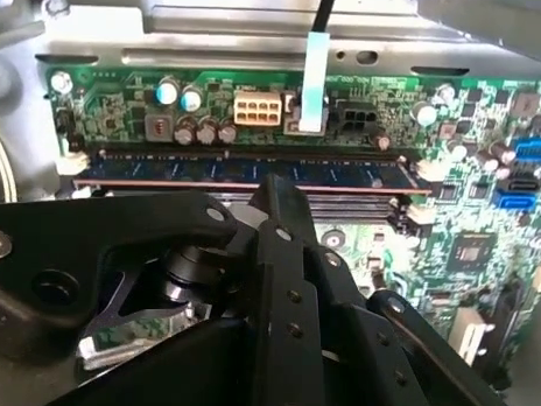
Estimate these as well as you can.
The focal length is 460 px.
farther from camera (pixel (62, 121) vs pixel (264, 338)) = pixel (62, 121)
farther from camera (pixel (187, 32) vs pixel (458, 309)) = pixel (458, 309)
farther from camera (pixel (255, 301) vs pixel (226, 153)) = pixel (226, 153)
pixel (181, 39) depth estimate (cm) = 19.1
